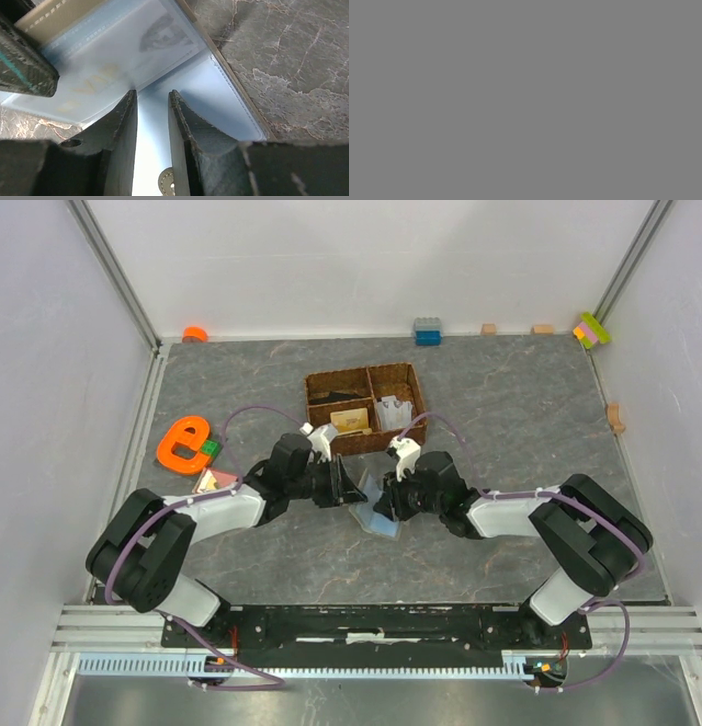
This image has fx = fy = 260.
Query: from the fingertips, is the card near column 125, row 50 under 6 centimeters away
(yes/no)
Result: yes
